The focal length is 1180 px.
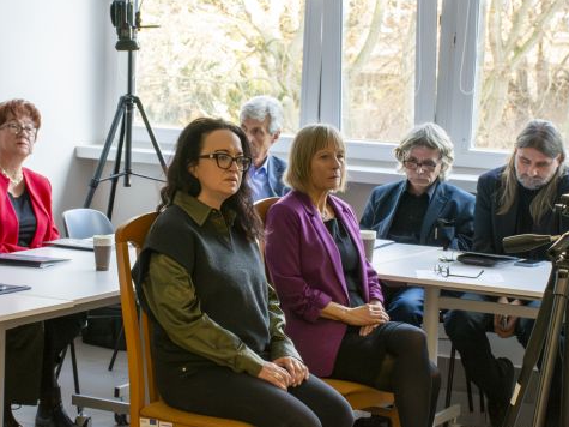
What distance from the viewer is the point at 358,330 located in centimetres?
370

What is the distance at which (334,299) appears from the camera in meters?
3.73

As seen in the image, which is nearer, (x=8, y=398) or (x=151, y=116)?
(x=8, y=398)

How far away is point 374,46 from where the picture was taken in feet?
19.3

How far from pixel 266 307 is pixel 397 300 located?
1425 mm

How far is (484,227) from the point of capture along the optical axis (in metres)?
4.84

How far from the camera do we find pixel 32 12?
5.96 metres

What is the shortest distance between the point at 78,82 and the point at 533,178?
274cm

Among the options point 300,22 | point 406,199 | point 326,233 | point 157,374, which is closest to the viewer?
point 157,374

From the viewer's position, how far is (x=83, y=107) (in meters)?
6.43

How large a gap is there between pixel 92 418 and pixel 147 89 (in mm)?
2369

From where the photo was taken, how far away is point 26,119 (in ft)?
15.5

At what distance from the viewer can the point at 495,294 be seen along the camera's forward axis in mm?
3945

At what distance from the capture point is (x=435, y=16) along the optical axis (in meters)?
5.66

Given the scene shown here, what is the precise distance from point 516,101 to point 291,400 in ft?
9.48

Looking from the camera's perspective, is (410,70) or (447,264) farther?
(410,70)

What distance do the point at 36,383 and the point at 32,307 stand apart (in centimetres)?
95

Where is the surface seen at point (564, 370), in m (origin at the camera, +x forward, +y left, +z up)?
(3.06, -0.71, -0.40)

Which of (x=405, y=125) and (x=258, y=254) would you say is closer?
(x=258, y=254)

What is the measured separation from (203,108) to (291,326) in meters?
2.94

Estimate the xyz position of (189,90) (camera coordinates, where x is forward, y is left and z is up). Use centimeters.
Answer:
(643, 52, 67)

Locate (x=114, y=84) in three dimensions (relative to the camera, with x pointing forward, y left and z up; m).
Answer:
(6.55, 0.95, 0.72)

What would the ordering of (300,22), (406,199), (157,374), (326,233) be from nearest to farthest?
(157,374) → (326,233) → (406,199) → (300,22)
